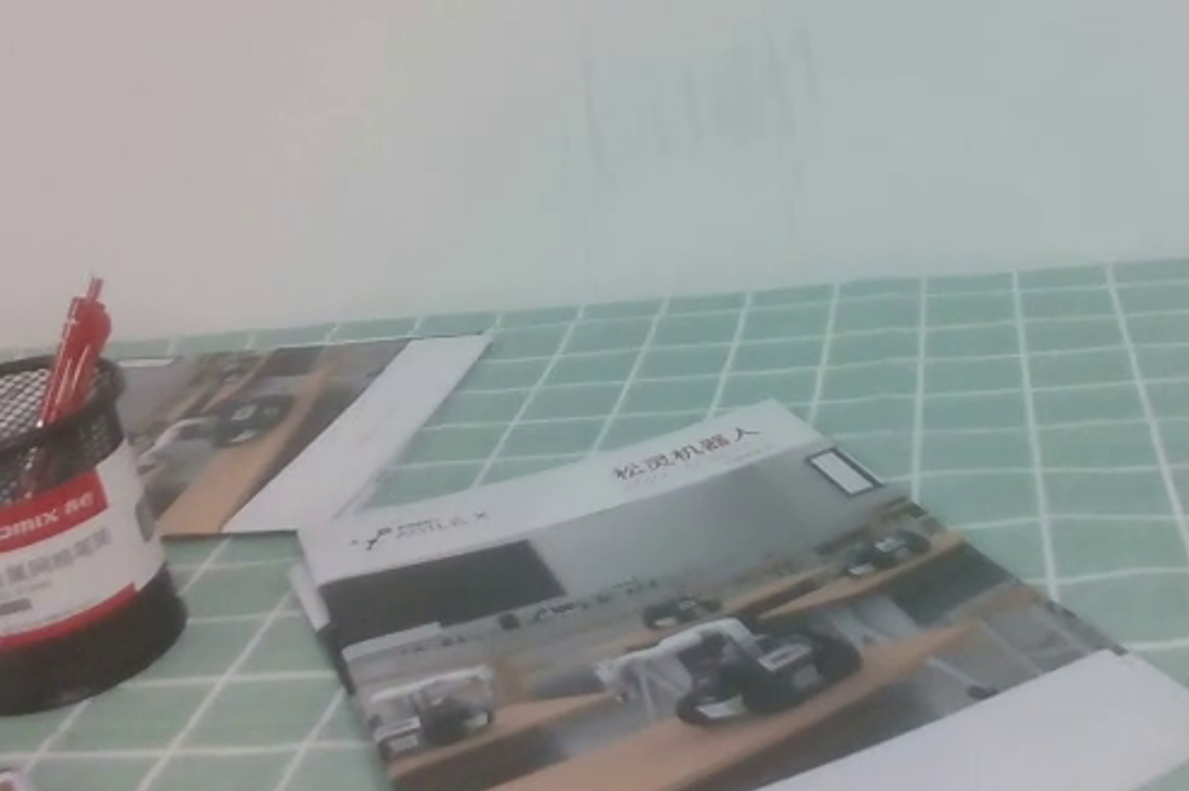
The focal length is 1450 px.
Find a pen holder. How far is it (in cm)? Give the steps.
Position in the image: (61, 558)
Edge pixels: (92, 377), (92, 693)
Apparent span = 693 - 377 = 316 px
Real span ≈ 11.2 cm
Depth = focal length × real span / apparent span = 1450 × 11.2 / 316 = 51.4 cm
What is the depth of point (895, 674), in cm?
45.8
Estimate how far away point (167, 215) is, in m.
0.852
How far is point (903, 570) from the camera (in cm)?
51.5
